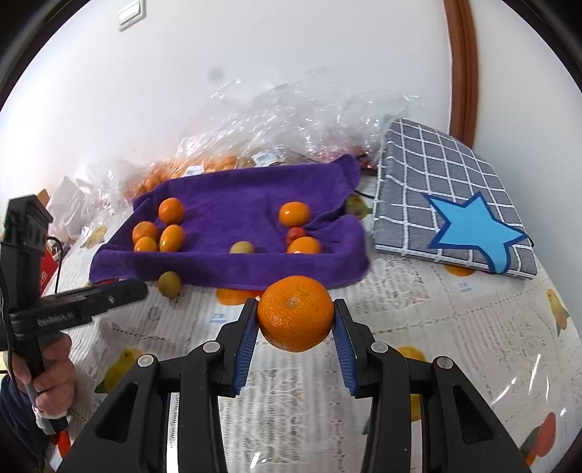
1. Between the surface at (327, 302) and the surface at (319, 353), what's the distance? [inches] Reply in plain English.
It's about 2.9 inches.
2. Tell me how far into the scene the surface at (319, 353) sits, measured from the camera. [inches] Reply in plain English.
Roughly 6.3 inches from the viewpoint.
3. Depth of the surface at (243, 374) from the viewer? [inches] Reply in plain English.
It's 2.8 inches away.
4. what is distance of the surface at (292, 248) to the camera
[inches] Reply in plain English.
Somewhere near 8.3 inches.
5. How far away does the surface at (434, 259) sit from the point where this was shot? [inches] Reply in plain English.
Around 8.0 inches.
6. Let me check the distance from the surface at (243, 374) to the surface at (434, 259). [inches] Reply in plain English.
They're about 8.5 inches apart.
7. Depth estimate for the surface at (307, 404), please. [inches] Reply in plain English.
It's about 5.1 inches away.
